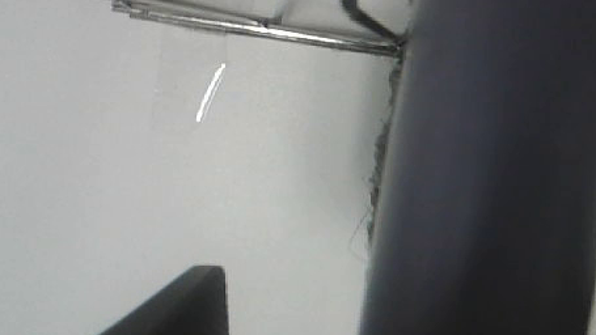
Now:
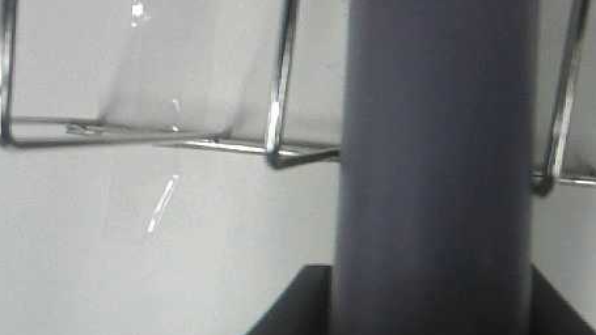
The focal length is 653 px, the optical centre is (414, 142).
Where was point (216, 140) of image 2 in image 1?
[266, 25]
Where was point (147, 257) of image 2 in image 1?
[194, 147]
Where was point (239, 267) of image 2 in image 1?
[286, 162]
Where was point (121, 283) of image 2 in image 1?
[168, 172]
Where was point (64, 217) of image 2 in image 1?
[111, 103]
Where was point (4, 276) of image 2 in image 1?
[52, 160]
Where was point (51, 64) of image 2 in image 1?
out of view
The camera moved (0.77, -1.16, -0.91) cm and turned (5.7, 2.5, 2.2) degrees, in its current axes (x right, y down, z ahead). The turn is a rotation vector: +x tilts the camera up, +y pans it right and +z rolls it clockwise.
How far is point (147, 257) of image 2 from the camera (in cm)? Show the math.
Match in image 1: (194, 147)
Lens distortion: small
Without the rotation = (194, 147) rotated by (-5.7, -2.5, -2.2) degrees = (162, 222)
Parallax in y = 222 - 257 = -35 px
Pixels from centre = 222 - 142 = 80 px
Depth = (focal length * move down - pixels from centre * move ahead) / parallax = (653 * (-1.16) - 80 * (-0.91)) / (-35) = (-757.48 - (-72.8)) / (-35) = -684.68 / (-35) = 19.6 cm
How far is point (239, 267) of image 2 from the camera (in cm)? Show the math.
Match in image 1: (286, 162)
Lens distortion: small
Without the rotation = (286, 162) rotated by (-5.7, -2.5, -2.2) degrees = (257, 234)
Parallax in y = 234 - 267 = -33 px
Pixels from centre = 234 - 142 = 92 px
Depth = (focal length * move down - pixels from centre * move ahead) / parallax = (653 * (-1.16) - 92 * (-0.91)) / (-33) = (-757.48 - (-83.72)) / (-33) = -673.76 / (-33) = 20.4 cm
